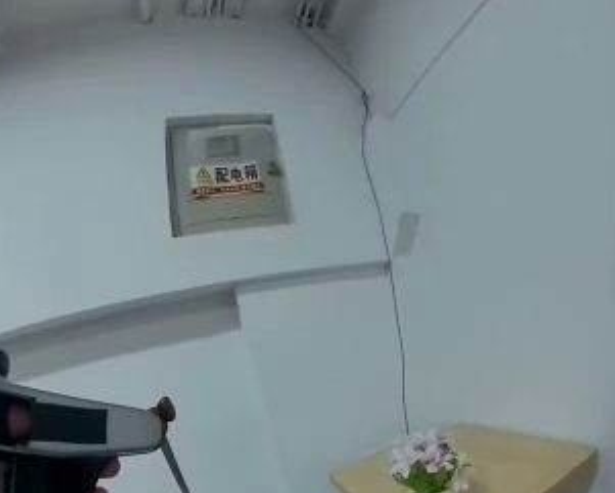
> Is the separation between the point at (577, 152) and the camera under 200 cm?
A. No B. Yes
B
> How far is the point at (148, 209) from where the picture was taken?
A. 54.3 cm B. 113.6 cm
B
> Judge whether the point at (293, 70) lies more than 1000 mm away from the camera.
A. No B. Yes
B
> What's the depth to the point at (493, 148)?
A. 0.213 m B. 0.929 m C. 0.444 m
B
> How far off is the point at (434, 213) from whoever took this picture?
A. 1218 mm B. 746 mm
A
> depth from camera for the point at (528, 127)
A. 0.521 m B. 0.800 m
B
